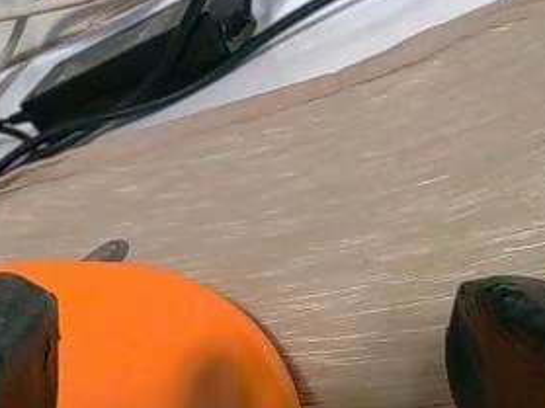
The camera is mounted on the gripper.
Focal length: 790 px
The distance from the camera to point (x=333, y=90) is 29 cm.
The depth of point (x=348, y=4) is 39 cm.
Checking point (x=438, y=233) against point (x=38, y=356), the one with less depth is point (x=38, y=356).
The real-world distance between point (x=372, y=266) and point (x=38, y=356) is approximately 12 cm.
